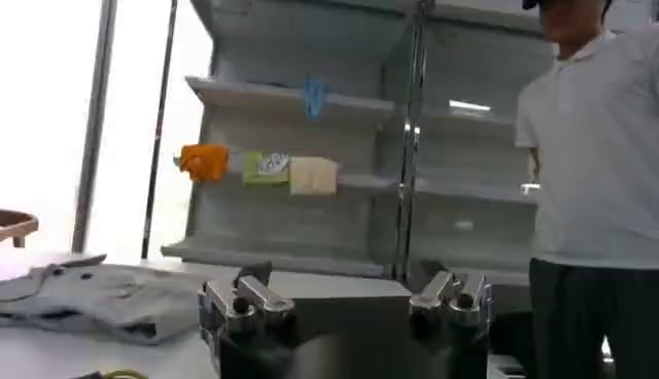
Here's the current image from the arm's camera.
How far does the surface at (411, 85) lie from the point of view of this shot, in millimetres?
1322

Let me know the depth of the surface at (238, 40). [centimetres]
181

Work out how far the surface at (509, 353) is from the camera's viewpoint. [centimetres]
147

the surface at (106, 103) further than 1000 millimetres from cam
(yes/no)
Yes

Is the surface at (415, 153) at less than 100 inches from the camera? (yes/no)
Yes

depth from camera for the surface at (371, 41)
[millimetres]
1677

